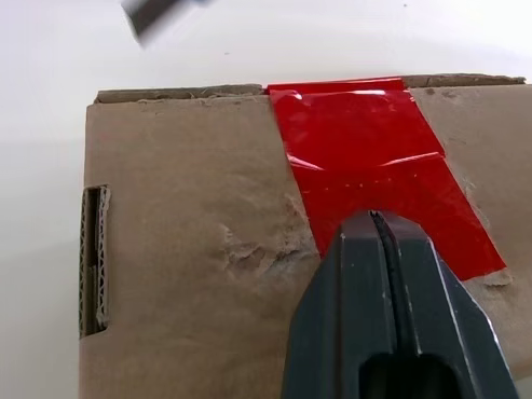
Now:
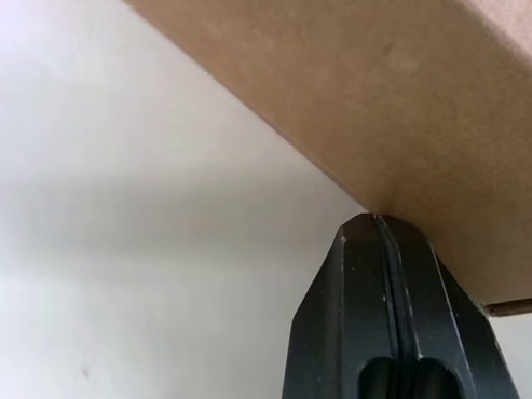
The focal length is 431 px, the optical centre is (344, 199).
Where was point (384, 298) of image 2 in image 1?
on the gripper
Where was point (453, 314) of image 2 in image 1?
on the gripper
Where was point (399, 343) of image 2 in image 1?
on the gripper
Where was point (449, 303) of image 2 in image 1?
on the gripper
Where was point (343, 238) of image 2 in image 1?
on the gripper
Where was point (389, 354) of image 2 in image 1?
on the gripper
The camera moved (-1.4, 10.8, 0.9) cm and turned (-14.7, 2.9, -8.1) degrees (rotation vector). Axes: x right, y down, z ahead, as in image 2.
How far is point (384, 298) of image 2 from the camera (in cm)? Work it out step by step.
Same point in image 1: it moves with the camera, so can't triangulate
Estimated depth ≈ 6.4 cm
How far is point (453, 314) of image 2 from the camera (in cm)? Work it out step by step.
Same point in image 1: it moves with the camera, so can't triangulate
Estimated depth ≈ 6.3 cm
